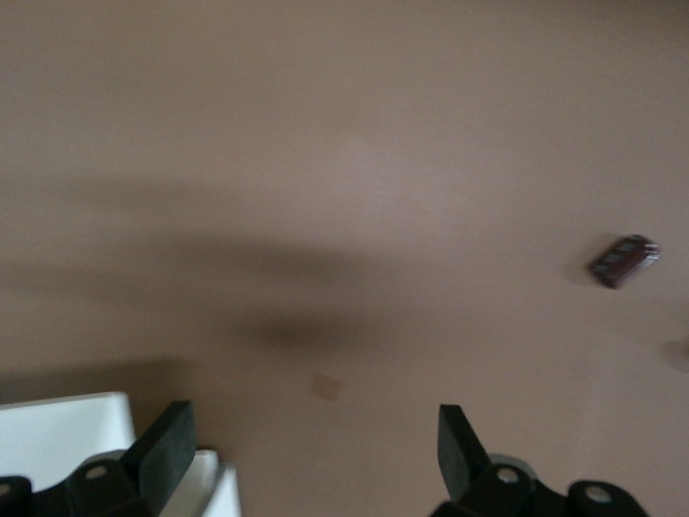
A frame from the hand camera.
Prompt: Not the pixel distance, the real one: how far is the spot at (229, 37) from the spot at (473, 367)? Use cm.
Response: About 40.5 cm.

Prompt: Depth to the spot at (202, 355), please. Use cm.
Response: About 42.8 cm.

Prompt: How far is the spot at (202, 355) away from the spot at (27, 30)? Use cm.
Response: About 35.4 cm.

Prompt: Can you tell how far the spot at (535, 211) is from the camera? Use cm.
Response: About 41.1 cm.

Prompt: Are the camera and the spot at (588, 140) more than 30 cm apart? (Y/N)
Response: Y.

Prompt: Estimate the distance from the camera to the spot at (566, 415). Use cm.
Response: About 43.4 cm.

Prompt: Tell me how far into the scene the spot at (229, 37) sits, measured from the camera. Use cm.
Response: About 39.4 cm.

